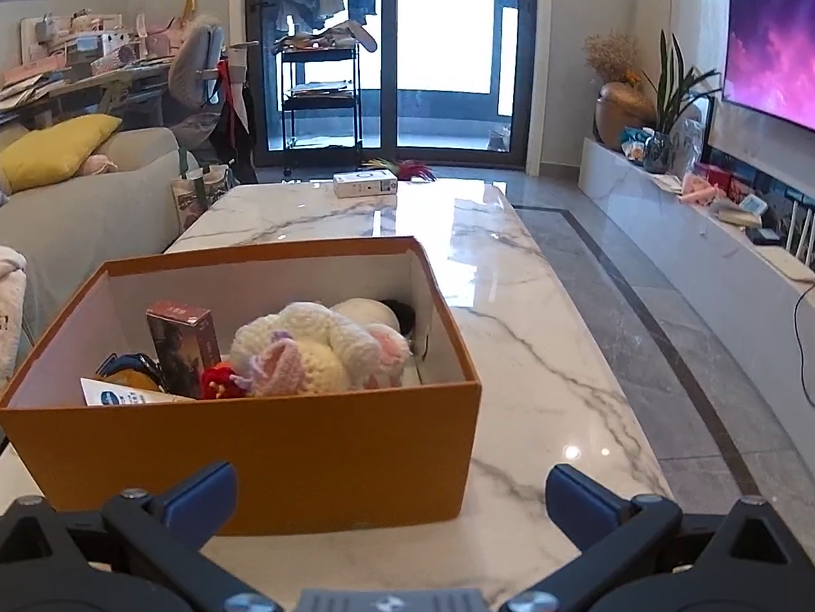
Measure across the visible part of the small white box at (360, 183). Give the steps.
Real size ≈ 12.1 cm
Edges: (333, 186), (398, 181)
Size in pixels = √((398 - 333)² + (186 - 181)²) = 65 px
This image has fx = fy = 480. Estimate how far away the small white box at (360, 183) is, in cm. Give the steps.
Depth = focal length × real size / size in pixels = 480 × 12.1 / 65 = 89.4 cm
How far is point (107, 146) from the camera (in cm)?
129.4
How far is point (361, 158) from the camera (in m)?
2.55
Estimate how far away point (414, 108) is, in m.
2.67
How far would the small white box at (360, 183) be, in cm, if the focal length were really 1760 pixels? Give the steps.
Depth = focal length × real size / size in pixels = 1760 × 12.1 / 65 = 327.6 cm
